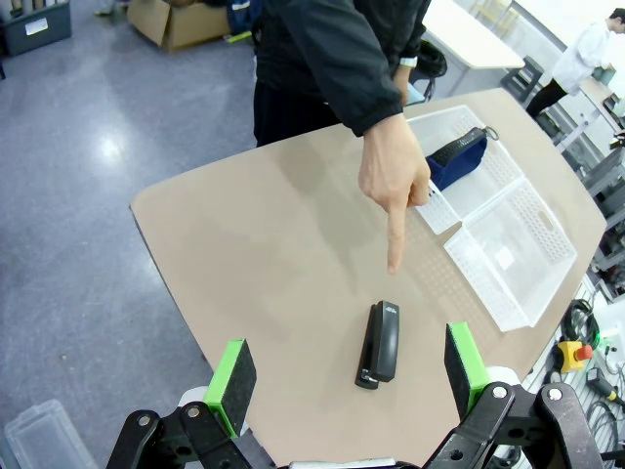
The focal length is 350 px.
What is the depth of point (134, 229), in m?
1.34
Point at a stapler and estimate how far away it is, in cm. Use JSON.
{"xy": [380, 342], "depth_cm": 43.5}
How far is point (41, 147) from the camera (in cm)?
136.5
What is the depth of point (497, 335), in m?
0.55
